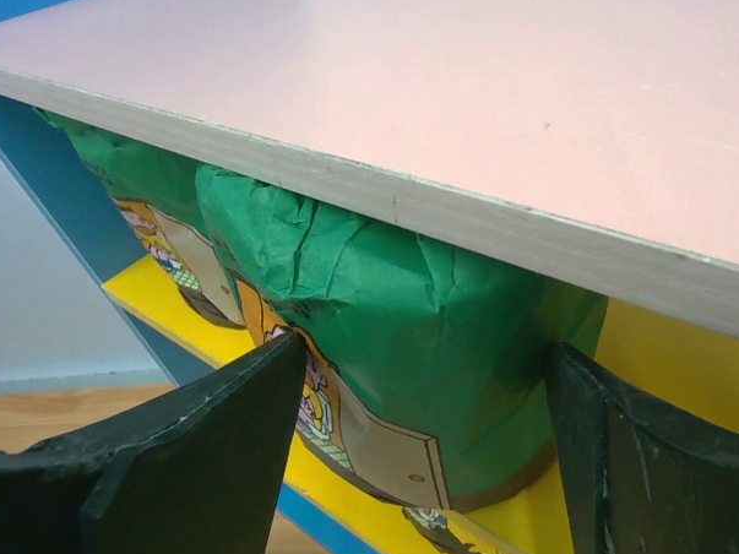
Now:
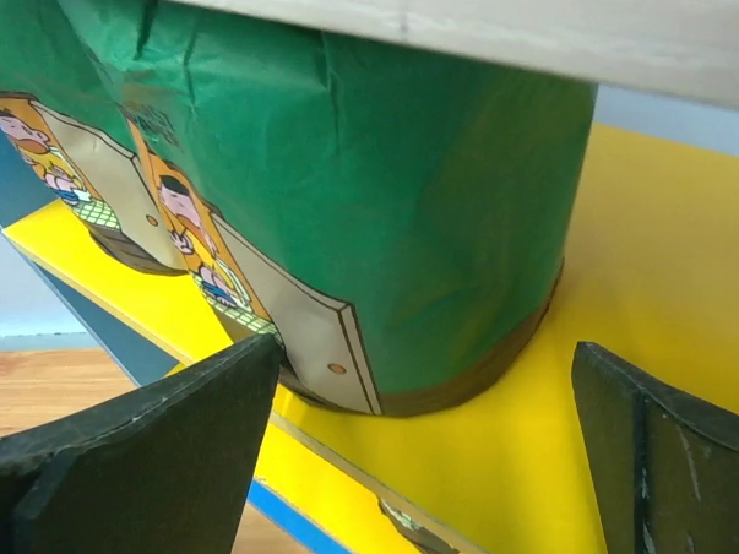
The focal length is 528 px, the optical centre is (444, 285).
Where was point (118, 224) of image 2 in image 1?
[200, 288]
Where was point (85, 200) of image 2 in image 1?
[177, 268]
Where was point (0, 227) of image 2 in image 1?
[99, 282]
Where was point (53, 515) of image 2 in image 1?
on the gripper
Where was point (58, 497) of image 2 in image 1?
on the gripper
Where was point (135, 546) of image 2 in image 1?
on the gripper
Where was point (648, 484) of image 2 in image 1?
on the gripper
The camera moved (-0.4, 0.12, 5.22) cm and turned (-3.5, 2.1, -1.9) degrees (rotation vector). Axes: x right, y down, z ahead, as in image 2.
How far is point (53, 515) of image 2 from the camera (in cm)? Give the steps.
Match in image 1: it moves with the camera, so can't triangulate
Depth by eye ≈ 6.5 cm
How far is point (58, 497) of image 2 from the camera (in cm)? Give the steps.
Match in image 1: it moves with the camera, so can't triangulate
Depth by eye ≈ 6.6 cm
